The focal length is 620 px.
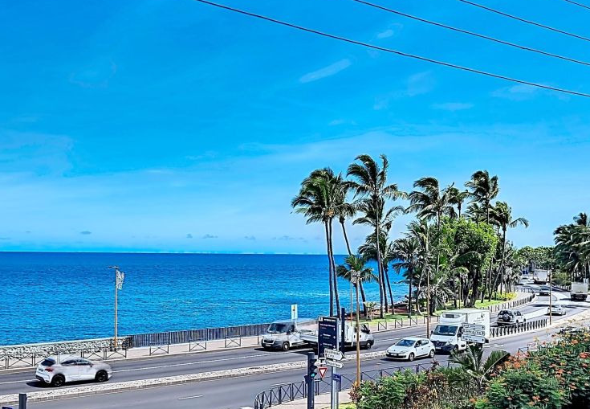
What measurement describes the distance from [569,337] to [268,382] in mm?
15353

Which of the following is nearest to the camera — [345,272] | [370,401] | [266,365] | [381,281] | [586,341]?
[370,401]

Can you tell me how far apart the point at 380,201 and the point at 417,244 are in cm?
1542

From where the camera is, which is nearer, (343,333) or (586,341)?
(586,341)

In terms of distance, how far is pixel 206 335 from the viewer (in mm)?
52592

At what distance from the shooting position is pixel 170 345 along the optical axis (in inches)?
1921

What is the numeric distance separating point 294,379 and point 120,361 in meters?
13.3

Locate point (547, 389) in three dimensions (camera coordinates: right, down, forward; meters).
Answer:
(8.78, 6.55, 22.84)

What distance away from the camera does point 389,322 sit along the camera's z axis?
2754 inches

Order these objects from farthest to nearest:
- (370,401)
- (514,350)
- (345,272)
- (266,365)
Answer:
1. (345,272)
2. (514,350)
3. (266,365)
4. (370,401)

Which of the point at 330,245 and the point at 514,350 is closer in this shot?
the point at 514,350

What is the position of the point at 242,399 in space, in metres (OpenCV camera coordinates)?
(-2.61, 9.66, 30.05)

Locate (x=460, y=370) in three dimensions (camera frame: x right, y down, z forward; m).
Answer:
(7.00, 7.18, 27.43)

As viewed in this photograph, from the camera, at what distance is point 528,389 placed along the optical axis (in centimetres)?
2291

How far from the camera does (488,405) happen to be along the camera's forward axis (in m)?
23.0

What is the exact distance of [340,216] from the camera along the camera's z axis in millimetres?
65309

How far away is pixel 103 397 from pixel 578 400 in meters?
21.0

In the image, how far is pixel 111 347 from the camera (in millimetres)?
45083

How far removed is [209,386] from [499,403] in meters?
16.0

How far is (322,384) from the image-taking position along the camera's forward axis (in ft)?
114

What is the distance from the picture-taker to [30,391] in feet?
100

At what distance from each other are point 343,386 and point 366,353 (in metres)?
13.1

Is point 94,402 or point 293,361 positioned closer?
point 94,402
